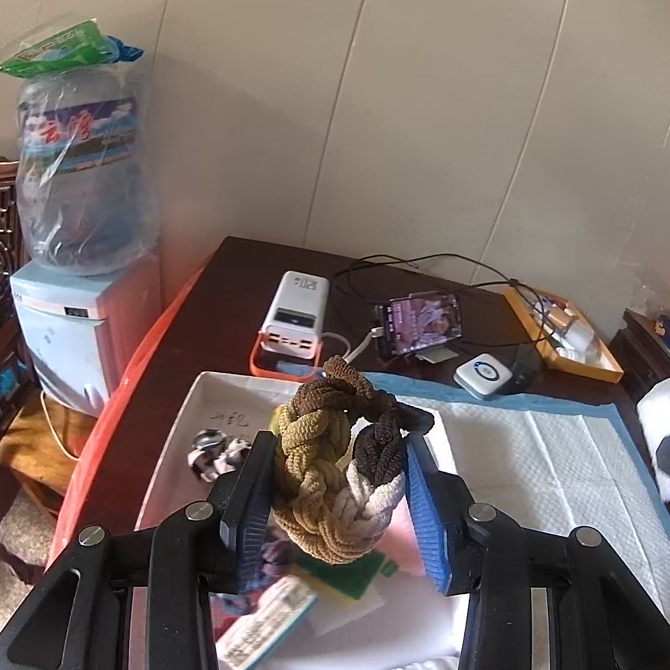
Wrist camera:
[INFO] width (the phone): 0.078m
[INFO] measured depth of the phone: 0.500m
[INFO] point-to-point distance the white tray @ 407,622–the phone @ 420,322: 0.375m
